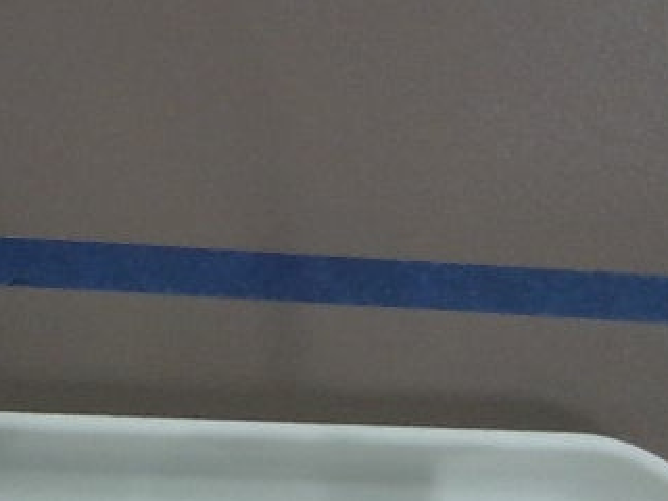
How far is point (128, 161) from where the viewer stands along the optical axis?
197 millimetres

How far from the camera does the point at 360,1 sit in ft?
0.690

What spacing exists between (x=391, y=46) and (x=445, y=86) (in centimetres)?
1.4

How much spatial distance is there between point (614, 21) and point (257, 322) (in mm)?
101

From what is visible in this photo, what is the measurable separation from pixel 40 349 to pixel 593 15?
0.137 m

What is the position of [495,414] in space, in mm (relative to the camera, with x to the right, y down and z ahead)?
(32, 33, 195)

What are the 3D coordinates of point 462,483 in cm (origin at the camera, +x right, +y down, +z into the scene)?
(2.5, 4.5, 18.9)

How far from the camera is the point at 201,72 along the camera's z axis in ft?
0.666

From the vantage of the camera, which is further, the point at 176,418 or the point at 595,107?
the point at 595,107

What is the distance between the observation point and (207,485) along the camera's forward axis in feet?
0.603

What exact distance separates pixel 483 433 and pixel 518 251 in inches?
1.60

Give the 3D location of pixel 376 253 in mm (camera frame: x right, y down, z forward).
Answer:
(9, 1, 199)

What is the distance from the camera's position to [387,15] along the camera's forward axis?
210mm

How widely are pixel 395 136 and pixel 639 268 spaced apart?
0.057 m

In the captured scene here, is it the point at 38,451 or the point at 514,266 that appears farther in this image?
the point at 514,266

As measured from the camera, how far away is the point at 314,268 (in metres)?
0.197

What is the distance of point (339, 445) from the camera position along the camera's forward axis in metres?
0.181

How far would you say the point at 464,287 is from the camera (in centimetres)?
20.0

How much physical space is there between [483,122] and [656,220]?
0.041 metres

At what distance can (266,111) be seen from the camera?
0.203m
